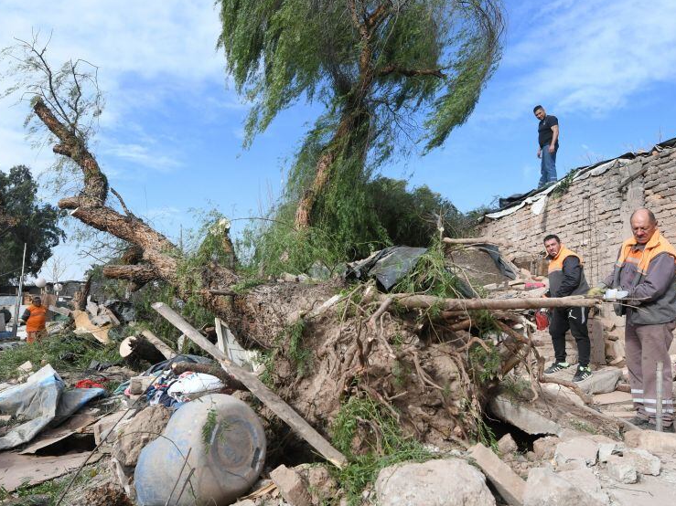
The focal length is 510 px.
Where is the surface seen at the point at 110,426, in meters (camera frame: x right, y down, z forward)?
(-2.24, 1.72, 5.07)

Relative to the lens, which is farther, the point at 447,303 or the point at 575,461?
the point at 447,303

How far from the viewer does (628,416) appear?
16.6 feet

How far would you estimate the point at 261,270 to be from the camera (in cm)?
660

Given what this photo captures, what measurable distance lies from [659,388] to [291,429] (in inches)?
120

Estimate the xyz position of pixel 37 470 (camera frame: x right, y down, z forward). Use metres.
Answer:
(-2.75, 2.00, 4.73)

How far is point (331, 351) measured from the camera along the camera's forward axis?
4.32 meters

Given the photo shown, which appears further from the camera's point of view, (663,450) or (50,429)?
(50,429)

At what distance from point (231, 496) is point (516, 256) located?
9.11 metres

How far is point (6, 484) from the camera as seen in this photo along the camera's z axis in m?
4.38

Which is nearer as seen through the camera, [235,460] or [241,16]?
[235,460]

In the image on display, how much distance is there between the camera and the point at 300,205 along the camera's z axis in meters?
11.0

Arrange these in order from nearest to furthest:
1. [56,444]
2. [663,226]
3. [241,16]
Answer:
1. [56,444]
2. [663,226]
3. [241,16]

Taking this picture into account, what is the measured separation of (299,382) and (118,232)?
548cm

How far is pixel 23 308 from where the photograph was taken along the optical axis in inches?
745

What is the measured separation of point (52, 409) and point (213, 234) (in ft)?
8.89

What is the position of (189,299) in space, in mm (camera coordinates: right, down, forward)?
(-1809, 564, 6270)

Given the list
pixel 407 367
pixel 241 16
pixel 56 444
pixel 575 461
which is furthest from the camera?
pixel 241 16

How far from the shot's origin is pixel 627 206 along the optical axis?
29.1ft

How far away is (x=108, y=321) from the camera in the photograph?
1014 centimetres

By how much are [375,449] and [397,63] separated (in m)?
9.48

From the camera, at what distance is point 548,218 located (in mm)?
10792

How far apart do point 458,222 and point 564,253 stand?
689cm
